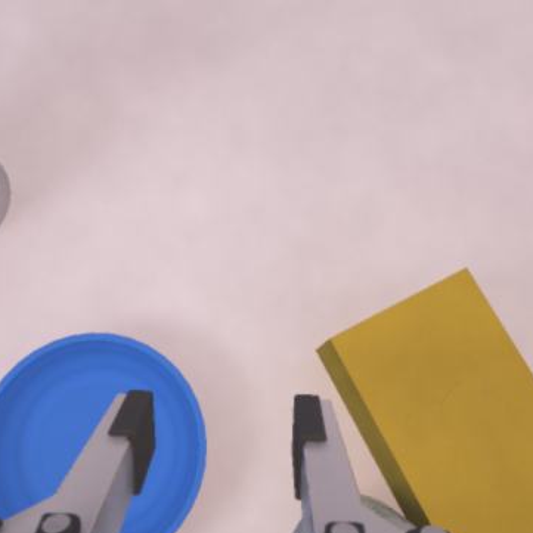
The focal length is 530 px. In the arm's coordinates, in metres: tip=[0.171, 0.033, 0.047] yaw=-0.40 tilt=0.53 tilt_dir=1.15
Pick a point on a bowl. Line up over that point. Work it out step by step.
Bowl: at (64, 417)
Where the gripper would land: (235, 413)
Gap right in the image ≈ -0.070 m
Gap up in the image ≈ -0.004 m
Image right, in the arm's axes = (cos(yaw), sin(yaw)) = (cos(-0.40), sin(-0.40)) = (0.921, -0.389)
Image up, in the arm's axes = (-sin(yaw), cos(yaw)) = (0.389, 0.921)
Move = gap right × image right + gap up × image up = -0.070 × (0.921, -0.389) + (-0.004) × (0.389, 0.921) = (-0.066, 0.024) m
Goal = tip + move = (0.171, 0.033) + (-0.066, 0.024) = (0.105, 0.057) m
Distance to move = √((-0.066)² + 0.024²) = 0.070 m
Lined up before the move (within 0.02 m)? 0.070 ≥ 0.02, so no
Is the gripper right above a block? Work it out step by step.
Block: at (471, 433)
Where the gripper would land: (235, 413)
Gap right in the image ≈ 0.081 m
Gap up in the image ≈ -0.004 m
Image right, in the arm's axes = (cos(yaw), sin(yaw)) = (cos(-0.40), sin(-0.40)) = (0.921, -0.389)
Image up, in the arm's axes = (-sin(yaw), cos(yaw)) = (0.389, 0.921)
Move = gap right × image right + gap up × image up = 0.081 × (0.921, -0.389) + (-0.004) × (0.389, 0.921) = (0.073, -0.035) m
Goal = tip + move = (0.171, 0.033) + (0.073, -0.035) = (0.244, -0.002) m
Distance to move = √(0.073² + (-0.035)²) = 0.081 m
Lined up (within 0.02 m)? 0.081 ≥ 0.02, so no
